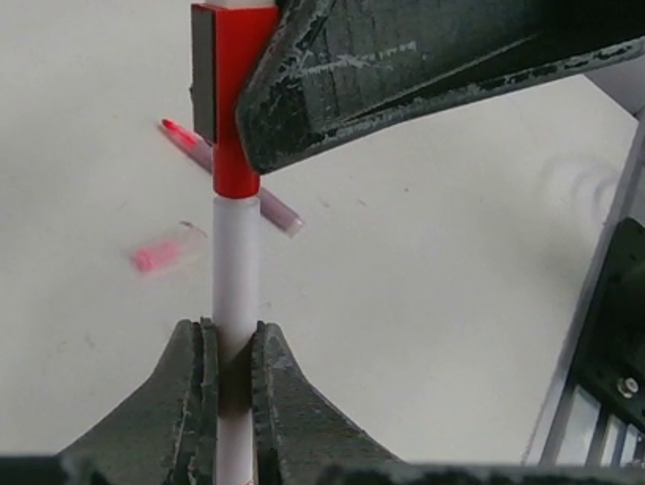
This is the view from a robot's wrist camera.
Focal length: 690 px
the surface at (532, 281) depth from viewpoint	51 centimeters.
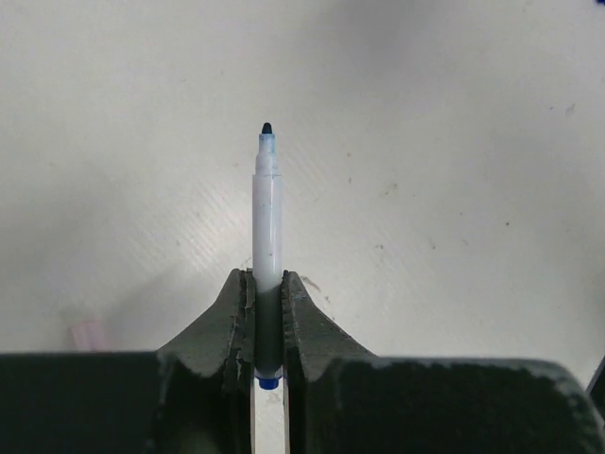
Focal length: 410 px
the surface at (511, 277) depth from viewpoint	32 centimeters.
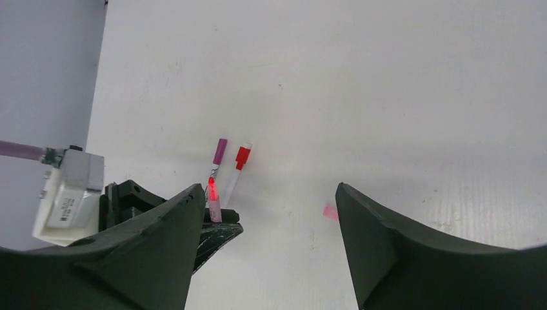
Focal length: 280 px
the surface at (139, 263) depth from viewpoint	8 centimeters.
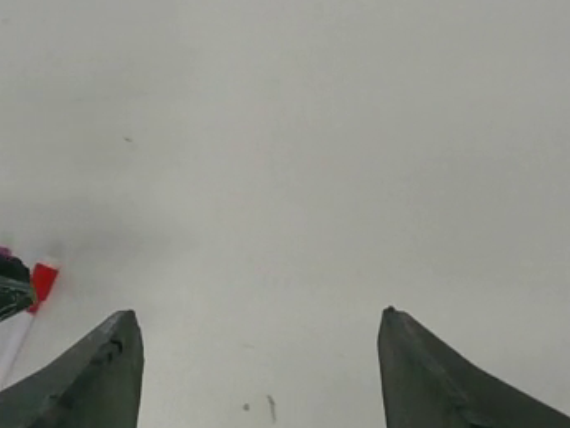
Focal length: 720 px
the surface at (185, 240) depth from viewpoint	47 centimeters.
